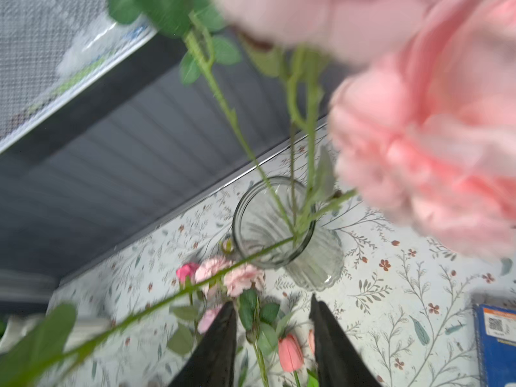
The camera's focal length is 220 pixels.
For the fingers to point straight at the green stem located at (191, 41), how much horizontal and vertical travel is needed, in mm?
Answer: Left 78mm and up 112mm.
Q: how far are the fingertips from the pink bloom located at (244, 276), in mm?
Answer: 325mm.
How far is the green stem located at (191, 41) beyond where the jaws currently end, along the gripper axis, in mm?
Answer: 163mm.
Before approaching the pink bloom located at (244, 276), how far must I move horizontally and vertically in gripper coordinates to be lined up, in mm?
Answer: Left 62mm and down 223mm.
